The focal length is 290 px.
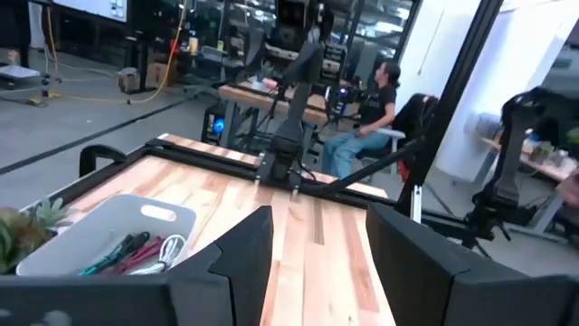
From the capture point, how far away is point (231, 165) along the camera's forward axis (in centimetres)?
85.1

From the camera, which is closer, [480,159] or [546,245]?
[546,245]

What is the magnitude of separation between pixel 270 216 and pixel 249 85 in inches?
90.03

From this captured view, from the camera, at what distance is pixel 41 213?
36.5 centimetres

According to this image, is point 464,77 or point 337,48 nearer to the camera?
point 337,48

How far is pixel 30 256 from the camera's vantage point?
1.041 feet

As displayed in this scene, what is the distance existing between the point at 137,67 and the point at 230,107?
319.4 cm

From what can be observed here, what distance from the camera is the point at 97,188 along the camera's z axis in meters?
0.599

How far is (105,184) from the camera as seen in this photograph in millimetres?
620

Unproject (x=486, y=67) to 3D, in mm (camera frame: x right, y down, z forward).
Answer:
(2675, -1357, 3999)

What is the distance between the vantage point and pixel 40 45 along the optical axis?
427.7 cm

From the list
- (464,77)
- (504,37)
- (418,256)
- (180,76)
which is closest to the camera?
(418,256)

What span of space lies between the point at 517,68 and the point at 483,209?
4.103m

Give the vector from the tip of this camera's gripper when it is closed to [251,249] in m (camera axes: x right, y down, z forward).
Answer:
(-0.020, 0.001, -0.038)

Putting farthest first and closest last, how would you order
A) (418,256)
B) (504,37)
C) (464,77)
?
(504,37), (464,77), (418,256)

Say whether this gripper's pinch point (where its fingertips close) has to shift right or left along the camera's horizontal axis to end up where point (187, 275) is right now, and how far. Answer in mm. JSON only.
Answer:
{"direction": "left", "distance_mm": 31}

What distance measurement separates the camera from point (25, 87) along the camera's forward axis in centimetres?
327.2

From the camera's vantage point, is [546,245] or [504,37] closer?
[546,245]

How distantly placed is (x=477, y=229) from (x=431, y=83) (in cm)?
399.8

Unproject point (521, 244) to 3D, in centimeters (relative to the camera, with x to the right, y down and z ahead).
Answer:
(238.4, 81.2, 301.2)

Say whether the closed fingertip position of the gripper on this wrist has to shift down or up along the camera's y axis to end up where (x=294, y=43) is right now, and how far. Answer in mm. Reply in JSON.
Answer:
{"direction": "up", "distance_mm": 200}

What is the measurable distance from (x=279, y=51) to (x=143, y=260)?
14.81 inches

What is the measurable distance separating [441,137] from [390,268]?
2.484 feet

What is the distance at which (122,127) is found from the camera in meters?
3.084

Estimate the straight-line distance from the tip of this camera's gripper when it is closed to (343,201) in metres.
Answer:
0.734

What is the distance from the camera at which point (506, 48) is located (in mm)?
3872

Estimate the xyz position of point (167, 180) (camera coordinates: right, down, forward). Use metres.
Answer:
(-0.298, 0.035, 0.700)
